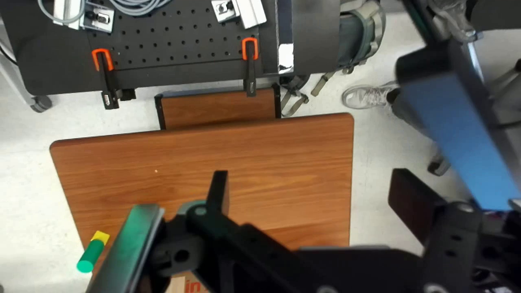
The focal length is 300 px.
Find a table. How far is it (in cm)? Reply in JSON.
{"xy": [170, 158], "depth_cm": 58.9}
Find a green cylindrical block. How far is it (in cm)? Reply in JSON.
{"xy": [91, 254], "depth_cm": 55.5}
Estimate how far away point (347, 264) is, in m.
0.090
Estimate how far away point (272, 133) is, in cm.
59.3
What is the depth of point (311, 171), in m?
0.630
